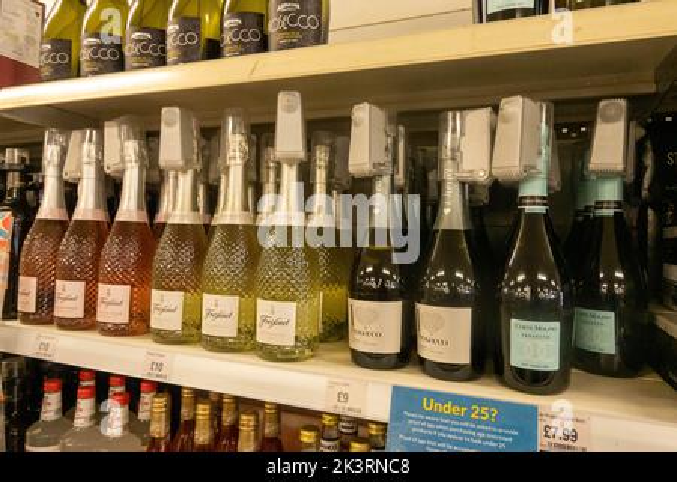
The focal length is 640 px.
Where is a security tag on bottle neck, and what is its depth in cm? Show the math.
Location: (516, 139)
Edges: (510, 181), (522, 97)
Size in pixels = sqrt((522 - 510)**2 + (181 - 97)**2) = 85 px
Real size ~ 9.2 cm
Depth = focal length * real size / size in pixels = 640 * 9.2 / 85 = 69.3 cm
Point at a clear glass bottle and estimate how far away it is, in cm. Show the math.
Location: (232, 252)
Edges: (226, 348), (238, 110)
Size in pixels = sqrt((238 - 226)**2 + (348 - 110)**2) = 238 px
Real size ~ 34.2 cm
Depth = focal length * real size / size in pixels = 640 * 34.2 / 238 = 92.0 cm
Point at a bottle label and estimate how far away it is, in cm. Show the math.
Location: (444, 333)
Edges: (417, 303), (467, 363)
Size in pixels = sqrt((467 - 417)**2 + (363 - 303)**2) = 78 px
Real size ~ 8.9 cm
Depth = focal length * real size / size in pixels = 640 * 8.9 / 78 = 73.0 cm
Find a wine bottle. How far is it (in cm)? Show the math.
Location: (536, 288)
Edges: (536, 390), (539, 104)
Size in pixels = sqrt((539 - 536)**2 + (390 - 104)**2) = 286 px
Real size ~ 31.6 cm
Depth = focal length * real size / size in pixels = 640 * 31.6 / 286 = 70.7 cm
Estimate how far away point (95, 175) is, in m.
1.019
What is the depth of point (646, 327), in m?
0.786
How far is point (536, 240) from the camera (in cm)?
74.5
